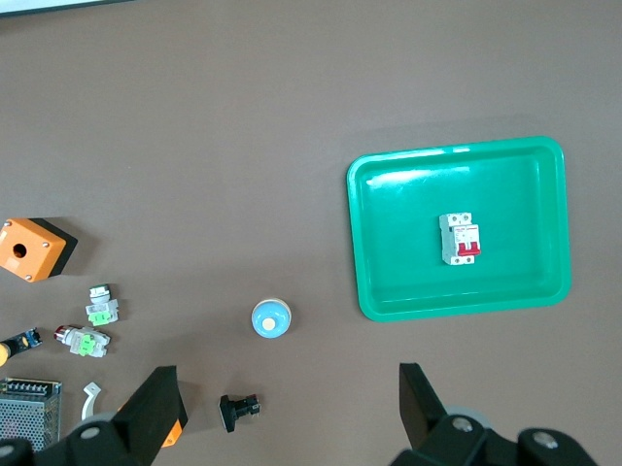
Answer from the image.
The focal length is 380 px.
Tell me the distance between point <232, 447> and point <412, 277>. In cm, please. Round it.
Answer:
43
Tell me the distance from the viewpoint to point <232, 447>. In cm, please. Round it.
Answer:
65
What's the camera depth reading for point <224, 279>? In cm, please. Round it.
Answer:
62
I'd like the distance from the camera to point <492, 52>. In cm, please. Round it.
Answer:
59
